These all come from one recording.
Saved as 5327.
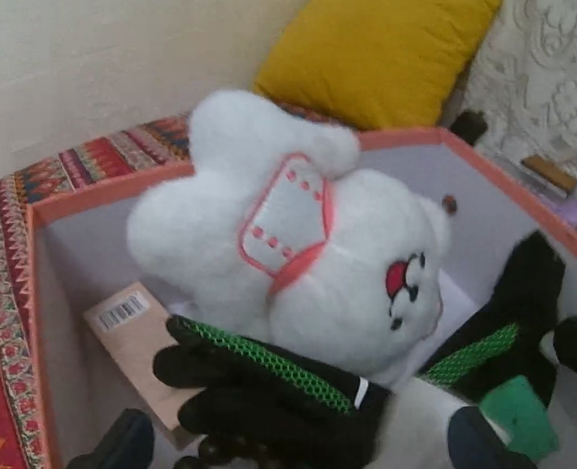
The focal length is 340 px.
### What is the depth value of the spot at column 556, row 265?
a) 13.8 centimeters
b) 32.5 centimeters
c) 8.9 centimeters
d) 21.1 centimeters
d)

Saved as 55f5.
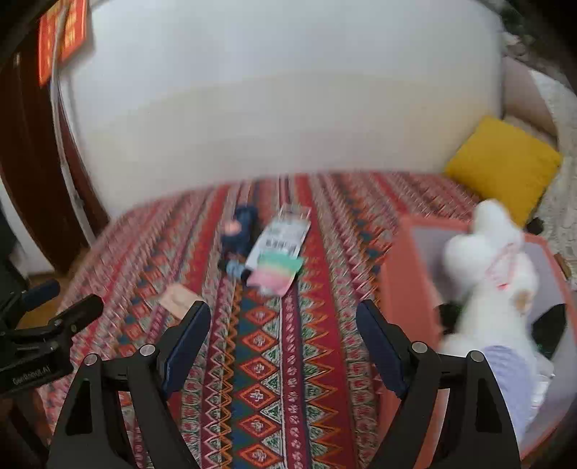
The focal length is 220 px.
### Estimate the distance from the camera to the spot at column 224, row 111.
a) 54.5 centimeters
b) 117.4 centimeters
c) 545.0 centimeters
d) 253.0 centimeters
a)

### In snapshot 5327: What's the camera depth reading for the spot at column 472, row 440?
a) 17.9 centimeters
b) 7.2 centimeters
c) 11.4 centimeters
b)

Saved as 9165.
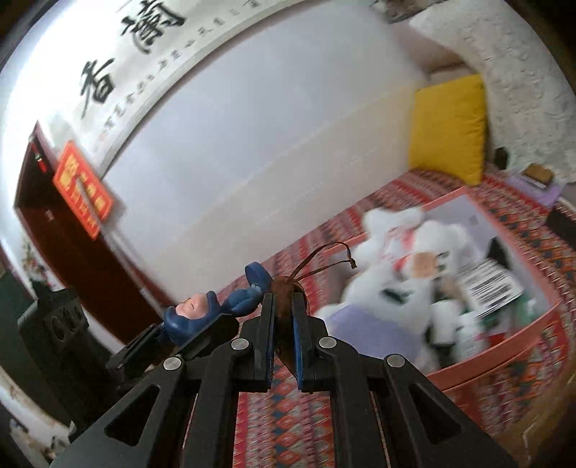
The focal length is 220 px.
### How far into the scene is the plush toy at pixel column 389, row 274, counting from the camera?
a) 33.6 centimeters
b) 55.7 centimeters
a)

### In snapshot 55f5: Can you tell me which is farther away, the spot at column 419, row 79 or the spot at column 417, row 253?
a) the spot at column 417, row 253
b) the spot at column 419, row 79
b)

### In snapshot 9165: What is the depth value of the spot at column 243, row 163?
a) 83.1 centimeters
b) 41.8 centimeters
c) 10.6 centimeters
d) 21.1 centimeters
a)

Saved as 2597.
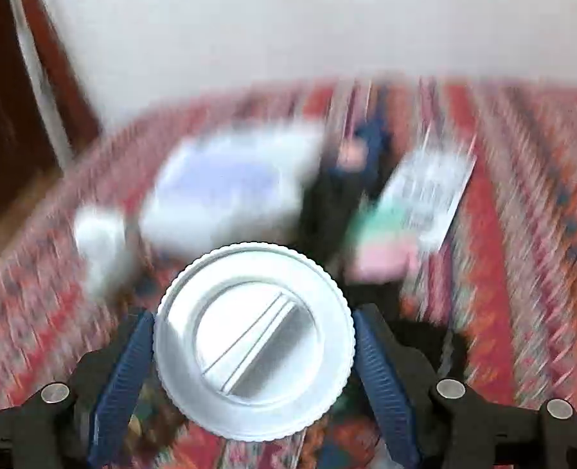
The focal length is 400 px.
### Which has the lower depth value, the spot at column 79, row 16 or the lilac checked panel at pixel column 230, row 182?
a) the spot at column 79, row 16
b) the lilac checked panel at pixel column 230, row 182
b)

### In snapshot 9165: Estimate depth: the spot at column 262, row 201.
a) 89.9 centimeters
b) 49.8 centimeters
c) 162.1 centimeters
a)

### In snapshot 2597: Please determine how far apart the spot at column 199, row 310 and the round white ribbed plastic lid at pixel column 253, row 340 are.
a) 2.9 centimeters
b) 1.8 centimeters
b)

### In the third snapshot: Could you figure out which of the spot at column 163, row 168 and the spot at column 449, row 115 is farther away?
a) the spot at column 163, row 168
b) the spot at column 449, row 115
a)

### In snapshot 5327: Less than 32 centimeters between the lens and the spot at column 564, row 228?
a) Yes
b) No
a)

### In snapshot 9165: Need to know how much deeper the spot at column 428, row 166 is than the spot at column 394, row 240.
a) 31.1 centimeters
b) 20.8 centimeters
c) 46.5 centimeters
a)

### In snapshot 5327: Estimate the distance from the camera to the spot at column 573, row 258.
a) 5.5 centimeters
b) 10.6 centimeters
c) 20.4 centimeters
c)

